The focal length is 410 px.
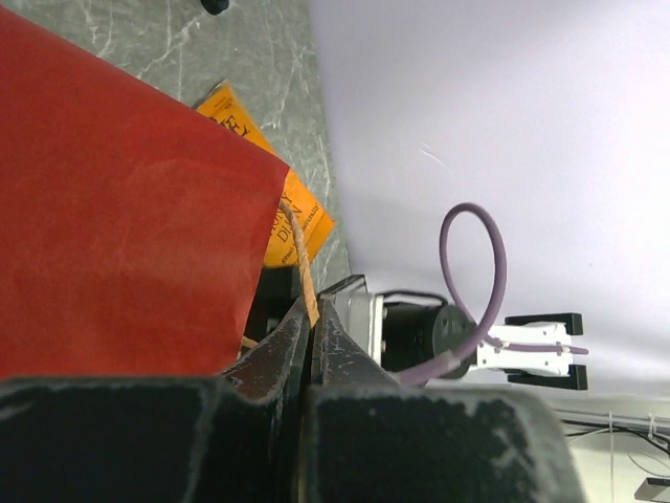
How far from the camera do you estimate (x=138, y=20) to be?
0.493 meters

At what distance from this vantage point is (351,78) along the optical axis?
35.14 inches

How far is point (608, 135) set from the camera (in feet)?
2.293

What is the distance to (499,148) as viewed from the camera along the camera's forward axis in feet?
2.566

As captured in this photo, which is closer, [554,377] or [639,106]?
[554,377]

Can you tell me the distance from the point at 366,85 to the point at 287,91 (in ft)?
0.671

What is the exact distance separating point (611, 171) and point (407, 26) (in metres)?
0.471

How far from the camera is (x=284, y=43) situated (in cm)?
76.5

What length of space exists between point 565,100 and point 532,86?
62 millimetres

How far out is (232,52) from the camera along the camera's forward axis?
2.097ft

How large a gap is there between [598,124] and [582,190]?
115 mm

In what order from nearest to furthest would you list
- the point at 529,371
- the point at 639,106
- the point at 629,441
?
1. the point at 529,371
2. the point at 639,106
3. the point at 629,441

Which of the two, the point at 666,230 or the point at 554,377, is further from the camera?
the point at 666,230

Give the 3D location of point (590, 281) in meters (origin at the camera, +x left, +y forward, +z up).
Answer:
(-0.494, 0.780, -0.052)

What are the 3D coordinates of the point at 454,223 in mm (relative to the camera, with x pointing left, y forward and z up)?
(-252, 853, 64)

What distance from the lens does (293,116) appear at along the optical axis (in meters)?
0.775

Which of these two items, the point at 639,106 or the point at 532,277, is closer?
the point at 639,106

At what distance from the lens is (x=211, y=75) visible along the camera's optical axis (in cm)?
59.4

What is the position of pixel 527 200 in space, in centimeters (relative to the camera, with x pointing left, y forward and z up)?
(-37.1, 78.5, 10.3)

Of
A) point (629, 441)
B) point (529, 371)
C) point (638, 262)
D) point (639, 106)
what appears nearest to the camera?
point (529, 371)

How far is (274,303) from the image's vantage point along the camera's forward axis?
29.7 centimetres

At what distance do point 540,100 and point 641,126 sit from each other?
0.164m

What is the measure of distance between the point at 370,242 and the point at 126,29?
628mm
